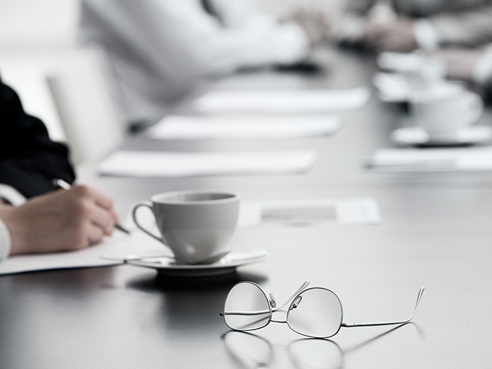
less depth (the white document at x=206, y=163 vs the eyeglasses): the eyeglasses
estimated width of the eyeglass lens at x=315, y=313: 4.5cm
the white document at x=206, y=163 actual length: 33.2cm
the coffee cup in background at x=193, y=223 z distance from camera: 106.1cm
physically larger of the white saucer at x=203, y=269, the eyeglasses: the eyeglasses
